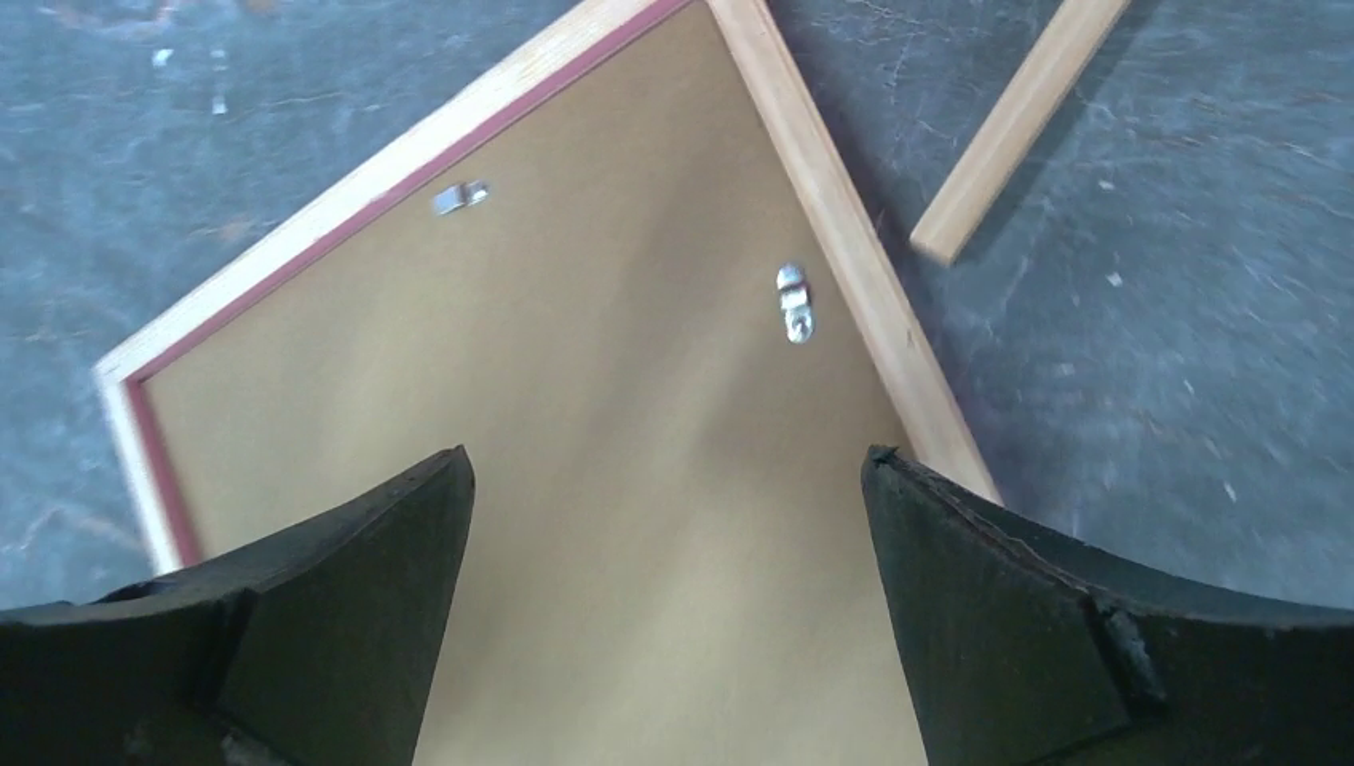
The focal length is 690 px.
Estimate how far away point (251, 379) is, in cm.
30.2
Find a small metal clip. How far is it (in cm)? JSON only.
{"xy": [797, 310], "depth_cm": 21.8}
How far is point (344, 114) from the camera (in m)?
0.285
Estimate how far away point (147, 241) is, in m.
0.333
